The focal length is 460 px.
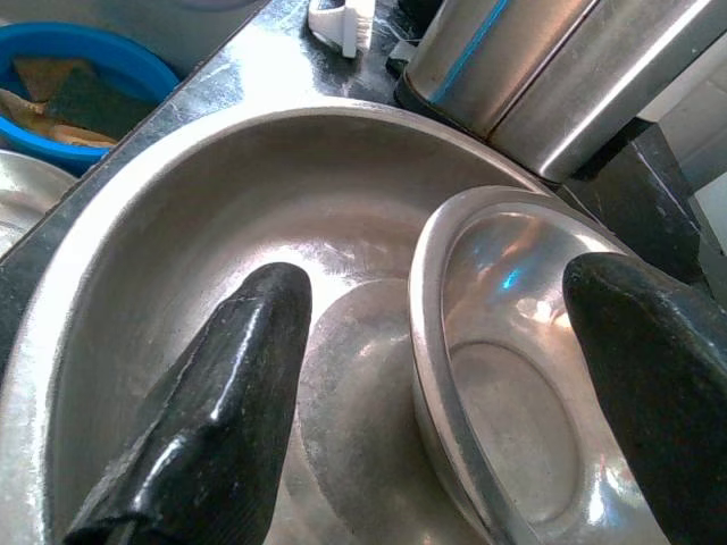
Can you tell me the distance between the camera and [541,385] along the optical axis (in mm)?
156

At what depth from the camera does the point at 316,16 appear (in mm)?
225

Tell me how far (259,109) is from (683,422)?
12.2 cm

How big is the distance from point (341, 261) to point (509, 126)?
119 mm

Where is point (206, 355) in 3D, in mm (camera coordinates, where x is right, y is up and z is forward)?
(-21, -13, 62)

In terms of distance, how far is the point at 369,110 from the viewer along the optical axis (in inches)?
6.06

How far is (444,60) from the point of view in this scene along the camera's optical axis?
205 millimetres

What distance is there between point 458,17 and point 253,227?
133mm

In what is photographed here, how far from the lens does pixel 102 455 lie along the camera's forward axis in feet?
0.295

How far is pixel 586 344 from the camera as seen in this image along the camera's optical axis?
3.59 inches

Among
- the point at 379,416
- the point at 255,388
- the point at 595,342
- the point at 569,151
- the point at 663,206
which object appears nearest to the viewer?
the point at 255,388

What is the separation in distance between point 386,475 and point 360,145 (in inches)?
4.13

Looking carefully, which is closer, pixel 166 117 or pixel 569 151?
pixel 166 117

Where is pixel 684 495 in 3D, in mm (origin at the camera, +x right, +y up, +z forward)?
(48, -34, 66)

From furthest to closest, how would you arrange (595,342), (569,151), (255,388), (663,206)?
(663,206), (569,151), (595,342), (255,388)

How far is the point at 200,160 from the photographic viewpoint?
0.118 m

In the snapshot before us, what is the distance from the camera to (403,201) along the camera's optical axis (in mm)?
171

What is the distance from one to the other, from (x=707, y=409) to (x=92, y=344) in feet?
0.341

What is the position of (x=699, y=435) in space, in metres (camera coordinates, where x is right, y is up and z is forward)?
(0.047, -0.024, 0.062)

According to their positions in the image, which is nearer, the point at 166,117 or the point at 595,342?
the point at 595,342

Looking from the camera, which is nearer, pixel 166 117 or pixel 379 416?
pixel 379 416

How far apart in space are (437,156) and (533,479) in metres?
0.115

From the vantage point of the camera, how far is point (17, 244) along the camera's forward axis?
0.112 meters
